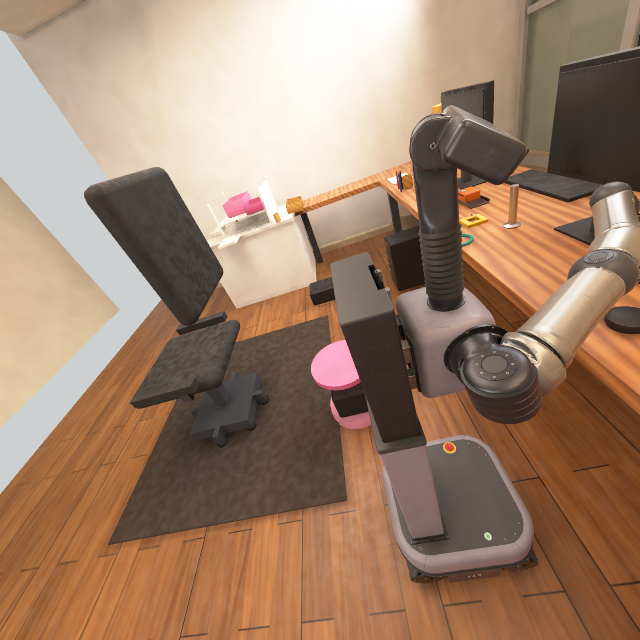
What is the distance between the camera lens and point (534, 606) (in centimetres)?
90.6

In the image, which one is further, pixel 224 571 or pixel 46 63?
pixel 46 63

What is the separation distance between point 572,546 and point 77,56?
4893 millimetres

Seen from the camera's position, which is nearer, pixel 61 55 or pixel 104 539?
pixel 104 539

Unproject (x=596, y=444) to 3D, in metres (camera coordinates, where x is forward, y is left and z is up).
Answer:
(1.187, -1.165, -0.525)

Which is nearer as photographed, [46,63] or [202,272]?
[202,272]

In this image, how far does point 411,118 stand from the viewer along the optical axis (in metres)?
3.050

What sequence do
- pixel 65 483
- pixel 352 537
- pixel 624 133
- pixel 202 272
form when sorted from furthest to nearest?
pixel 65 483
pixel 202 272
pixel 352 537
pixel 624 133

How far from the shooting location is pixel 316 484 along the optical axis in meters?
1.417

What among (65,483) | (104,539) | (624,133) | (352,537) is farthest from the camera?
(65,483)

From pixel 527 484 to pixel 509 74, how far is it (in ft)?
12.353

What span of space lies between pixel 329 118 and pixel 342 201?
861 millimetres

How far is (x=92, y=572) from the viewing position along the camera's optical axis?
4.745 feet

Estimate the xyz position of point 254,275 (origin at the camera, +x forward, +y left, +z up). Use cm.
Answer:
(309.0, 71.9, 48.8)

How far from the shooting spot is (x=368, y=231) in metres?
3.688

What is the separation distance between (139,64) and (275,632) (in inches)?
169.74

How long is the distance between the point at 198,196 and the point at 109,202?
109.75 inches

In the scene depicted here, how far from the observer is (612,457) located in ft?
3.728

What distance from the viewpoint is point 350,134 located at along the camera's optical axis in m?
3.114

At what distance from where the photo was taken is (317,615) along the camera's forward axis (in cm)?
105.2

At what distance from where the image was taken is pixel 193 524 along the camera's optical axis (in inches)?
57.46

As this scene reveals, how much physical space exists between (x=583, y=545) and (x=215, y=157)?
13.213 ft

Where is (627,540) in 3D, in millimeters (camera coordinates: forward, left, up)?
(952, -1039, -745)
